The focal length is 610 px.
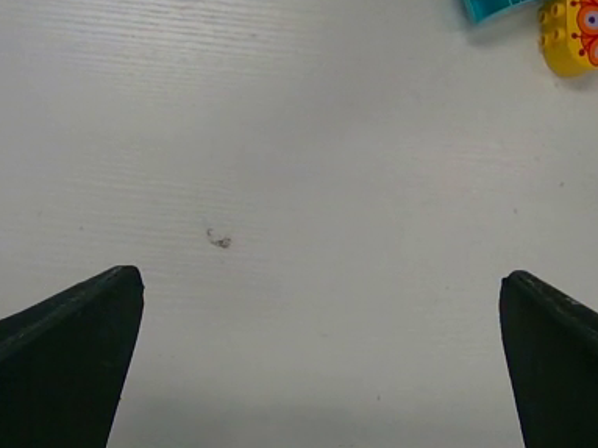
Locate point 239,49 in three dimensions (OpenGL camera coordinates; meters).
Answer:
(-0.036, 0.109, -0.379)

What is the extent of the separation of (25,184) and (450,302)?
274mm

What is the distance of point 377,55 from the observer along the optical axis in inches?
15.37

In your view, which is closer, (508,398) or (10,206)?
(10,206)

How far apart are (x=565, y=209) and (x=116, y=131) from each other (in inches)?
11.82

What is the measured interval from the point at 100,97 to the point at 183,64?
5.3cm

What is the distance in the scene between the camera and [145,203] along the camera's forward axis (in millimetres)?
376

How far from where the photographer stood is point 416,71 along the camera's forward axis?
1.292ft

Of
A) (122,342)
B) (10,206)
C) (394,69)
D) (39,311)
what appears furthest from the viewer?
(394,69)

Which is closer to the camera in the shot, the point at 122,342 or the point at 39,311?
the point at 39,311

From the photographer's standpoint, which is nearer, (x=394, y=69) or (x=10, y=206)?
(x=10, y=206)

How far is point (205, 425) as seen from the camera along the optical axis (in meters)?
0.386

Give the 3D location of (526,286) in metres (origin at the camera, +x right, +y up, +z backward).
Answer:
(0.048, -0.013, -0.126)

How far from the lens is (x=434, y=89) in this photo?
39.6cm

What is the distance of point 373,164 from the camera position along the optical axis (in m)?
0.393

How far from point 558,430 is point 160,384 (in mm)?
311

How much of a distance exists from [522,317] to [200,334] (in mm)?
282

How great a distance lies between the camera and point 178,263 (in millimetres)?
380

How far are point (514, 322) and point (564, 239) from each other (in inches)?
12.18

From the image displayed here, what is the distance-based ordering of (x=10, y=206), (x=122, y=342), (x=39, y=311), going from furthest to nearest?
(x=10, y=206) → (x=122, y=342) → (x=39, y=311)

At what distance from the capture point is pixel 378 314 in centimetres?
39.7

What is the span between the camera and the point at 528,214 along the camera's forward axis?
40.7cm

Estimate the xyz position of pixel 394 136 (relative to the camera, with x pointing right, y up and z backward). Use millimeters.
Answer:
(62, 57, -394)
